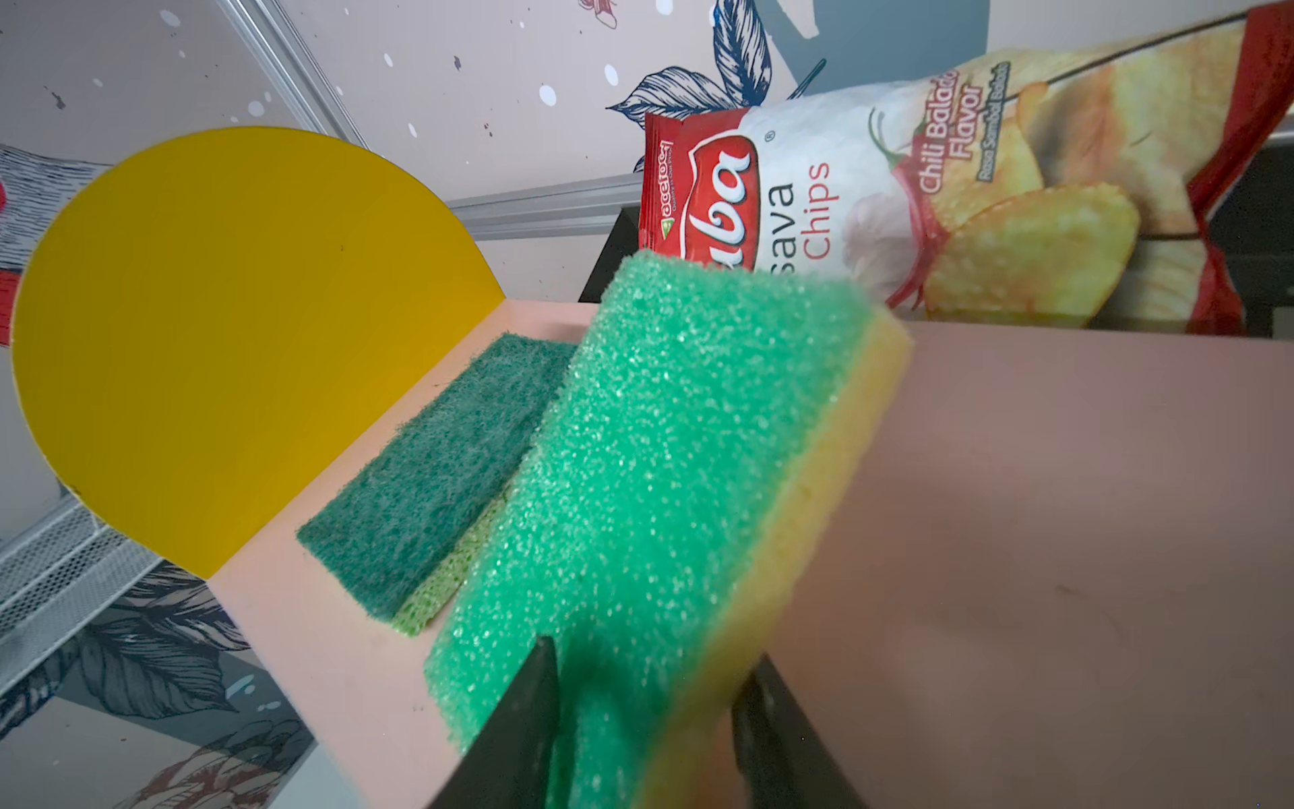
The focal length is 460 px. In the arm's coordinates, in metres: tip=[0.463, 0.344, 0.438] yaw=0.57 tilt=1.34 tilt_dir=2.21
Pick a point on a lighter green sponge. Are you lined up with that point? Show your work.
Lighter green sponge: pixel (712, 416)
Going straight down, the gripper lands at: (640, 657)
Gap right in the picture ~ 0.025 m
Gap up in the picture ~ 0.026 m
Picture right, in the arm's axes = (cos(yaw), sin(yaw)) = (cos(0.57), sin(0.57)) = (0.842, 0.540)
Picture up, in the arm's axes = (-sin(yaw), cos(yaw)) = (-0.540, 0.842)
Move = gap right * picture right + gap up * picture up = 0.025 * (0.842, 0.540) + 0.026 * (-0.540, 0.842) = (0.007, 0.035) m
New position = tip + move = (0.463, 0.344) + (0.007, 0.035) = (0.470, 0.379) m
Distance to move = sqrt(0.007**2 + 0.035**2) = 0.036 m
Lined up (within 0.02 m)? 0.036 >= 0.02, so no
